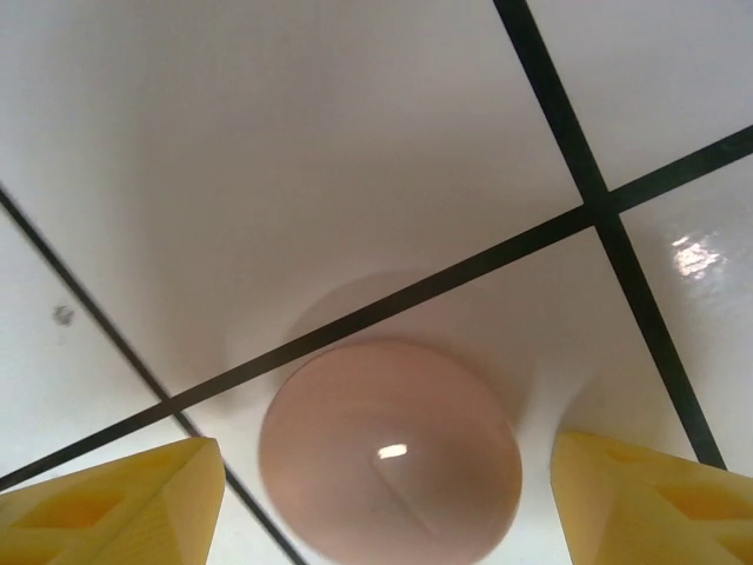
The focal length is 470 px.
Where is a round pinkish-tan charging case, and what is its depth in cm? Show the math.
Location: (391, 456)
Endpoints: (260, 453), (518, 453)
Size in the image = 518 - 260 = 258 px
True size ≈ 5.1 cm
Depth = focal length * true size / size in the image = 470 * 5.1 / 258 = 9.3 cm
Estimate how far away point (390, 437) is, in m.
0.084
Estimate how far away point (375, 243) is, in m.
0.083
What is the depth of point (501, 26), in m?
0.066
